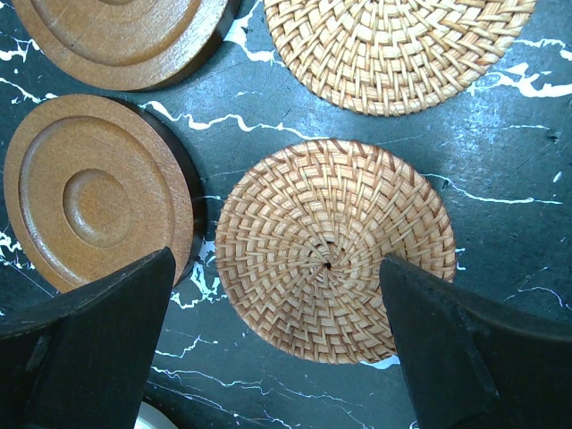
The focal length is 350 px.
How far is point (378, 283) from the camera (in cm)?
14.5
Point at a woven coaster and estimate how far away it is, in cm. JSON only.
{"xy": [310, 222], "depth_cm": 14.4}
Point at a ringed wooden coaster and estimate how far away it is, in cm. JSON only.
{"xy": [98, 196], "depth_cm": 17.5}
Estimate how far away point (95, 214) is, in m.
0.178
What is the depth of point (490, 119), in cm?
13.3
